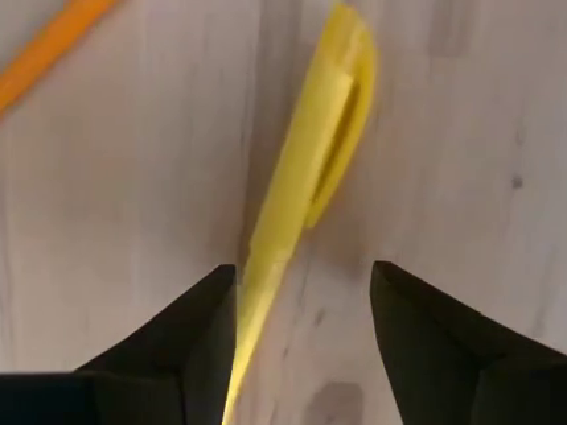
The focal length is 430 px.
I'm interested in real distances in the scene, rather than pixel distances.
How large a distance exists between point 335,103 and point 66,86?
75mm

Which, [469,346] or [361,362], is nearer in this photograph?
[469,346]

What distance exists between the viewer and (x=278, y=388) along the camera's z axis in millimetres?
128

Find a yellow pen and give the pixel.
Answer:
(307, 166)

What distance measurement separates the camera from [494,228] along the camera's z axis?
0.107m

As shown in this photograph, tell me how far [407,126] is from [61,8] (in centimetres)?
9.6

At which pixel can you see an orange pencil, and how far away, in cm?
(4, 89), 11.5 cm

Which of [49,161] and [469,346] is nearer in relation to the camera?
[469,346]

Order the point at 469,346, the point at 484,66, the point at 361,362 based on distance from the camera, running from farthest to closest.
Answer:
1. the point at 361,362
2. the point at 484,66
3. the point at 469,346

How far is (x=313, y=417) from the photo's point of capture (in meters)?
0.128

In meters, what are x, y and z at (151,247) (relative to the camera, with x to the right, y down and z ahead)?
(-0.039, 0.010, 0.123)

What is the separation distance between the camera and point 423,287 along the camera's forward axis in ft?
0.292

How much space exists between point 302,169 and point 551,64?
60mm

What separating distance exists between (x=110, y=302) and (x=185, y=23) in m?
0.085

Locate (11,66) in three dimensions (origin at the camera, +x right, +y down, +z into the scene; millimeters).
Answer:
(-75, -40, 113)

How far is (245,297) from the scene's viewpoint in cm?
11.6

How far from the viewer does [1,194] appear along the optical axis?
127 millimetres

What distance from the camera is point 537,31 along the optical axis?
0.096 m

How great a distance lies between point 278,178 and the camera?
107 mm
